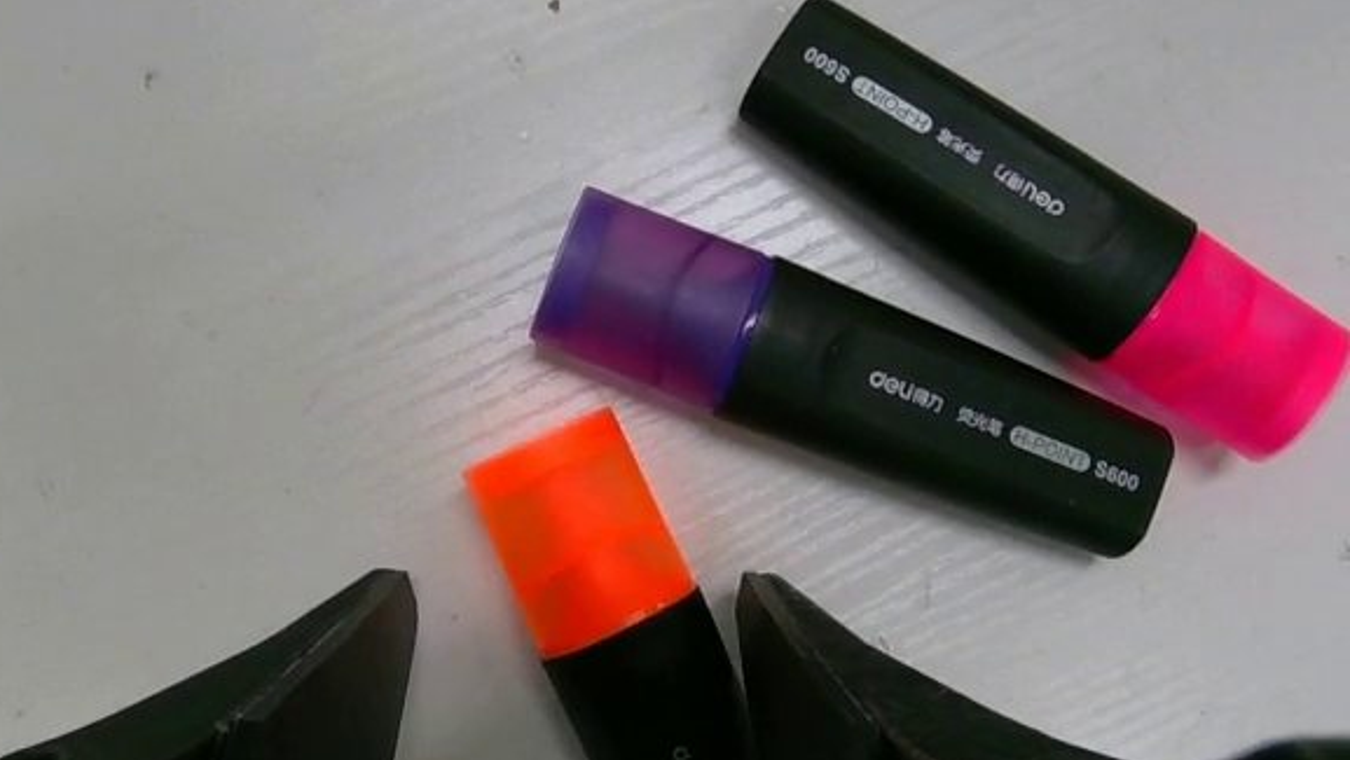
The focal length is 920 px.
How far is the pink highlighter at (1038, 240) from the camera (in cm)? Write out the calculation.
Physical span ≈ 2.5 cm
Edge pixels: (1002, 294), (1094, 159)
Span in the image = √((1094 - 1002)² + (294 - 159)²) = 163 px
Depth = focal length · physical span / span in the image = 920 · 2.5 / 163 = 14.1 cm
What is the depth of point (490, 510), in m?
0.14
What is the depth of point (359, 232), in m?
0.15
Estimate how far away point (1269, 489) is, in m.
0.16
